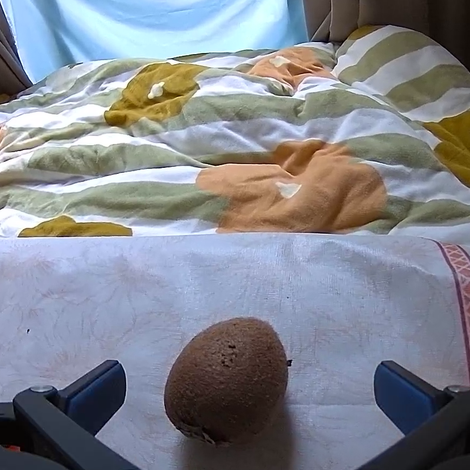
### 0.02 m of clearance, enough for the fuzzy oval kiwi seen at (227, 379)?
no

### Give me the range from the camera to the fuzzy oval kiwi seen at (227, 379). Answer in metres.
0.152 m

